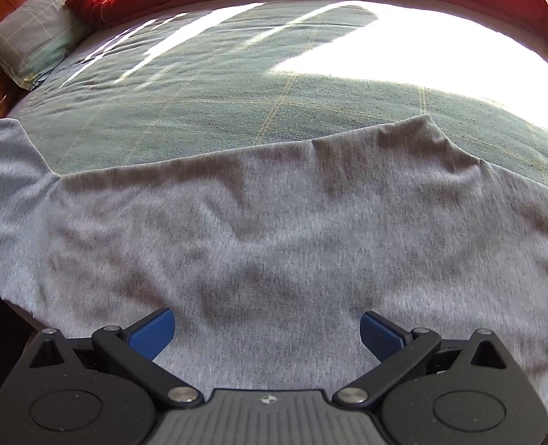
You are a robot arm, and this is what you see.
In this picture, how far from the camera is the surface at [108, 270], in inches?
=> 10 inches
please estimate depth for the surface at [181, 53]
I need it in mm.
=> 451 millimeters
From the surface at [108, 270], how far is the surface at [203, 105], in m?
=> 0.23 meters
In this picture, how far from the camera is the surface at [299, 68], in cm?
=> 34 centimeters
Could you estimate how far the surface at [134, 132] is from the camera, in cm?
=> 34 centimeters
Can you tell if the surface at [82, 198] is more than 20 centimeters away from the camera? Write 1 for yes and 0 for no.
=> 1
